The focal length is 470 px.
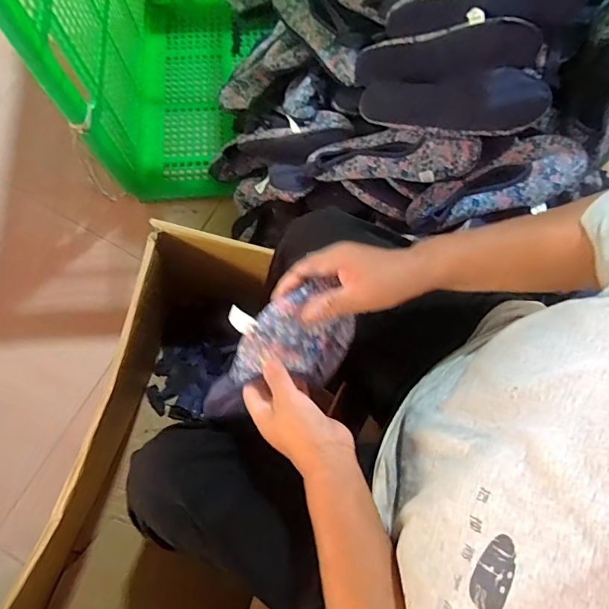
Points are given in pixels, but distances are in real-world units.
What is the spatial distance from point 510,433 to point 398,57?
620 mm

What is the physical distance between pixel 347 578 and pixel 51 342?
2.702ft

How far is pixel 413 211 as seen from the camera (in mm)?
771

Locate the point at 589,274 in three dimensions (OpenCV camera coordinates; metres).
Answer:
(0.270, -0.029, 0.445)

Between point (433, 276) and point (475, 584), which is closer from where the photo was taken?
point (475, 584)

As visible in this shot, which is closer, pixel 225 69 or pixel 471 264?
pixel 471 264

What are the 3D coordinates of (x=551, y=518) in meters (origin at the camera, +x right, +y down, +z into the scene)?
(0.129, 0.112, 0.246)

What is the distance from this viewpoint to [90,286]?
3.266ft

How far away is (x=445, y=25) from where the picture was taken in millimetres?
699

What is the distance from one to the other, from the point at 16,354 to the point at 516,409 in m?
0.989

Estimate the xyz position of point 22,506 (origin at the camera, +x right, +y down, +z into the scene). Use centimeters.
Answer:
(-54.7, 39.2, 91.3)

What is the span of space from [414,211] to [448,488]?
0.516 meters

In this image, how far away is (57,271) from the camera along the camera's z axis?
39.74 inches

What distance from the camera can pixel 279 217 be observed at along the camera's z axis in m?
0.858

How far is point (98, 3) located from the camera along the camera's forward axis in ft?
2.826

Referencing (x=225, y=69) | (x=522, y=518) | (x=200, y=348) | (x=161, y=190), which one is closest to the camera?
(x=522, y=518)

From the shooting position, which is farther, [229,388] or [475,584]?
[229,388]

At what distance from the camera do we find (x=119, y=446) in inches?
36.55

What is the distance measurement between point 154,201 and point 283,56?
413mm

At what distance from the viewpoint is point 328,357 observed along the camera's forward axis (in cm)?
48.9

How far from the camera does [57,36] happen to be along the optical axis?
71.5cm

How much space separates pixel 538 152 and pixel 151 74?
34.50 inches

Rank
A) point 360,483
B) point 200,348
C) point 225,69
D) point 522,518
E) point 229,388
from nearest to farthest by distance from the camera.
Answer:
1. point 522,518
2. point 360,483
3. point 229,388
4. point 200,348
5. point 225,69
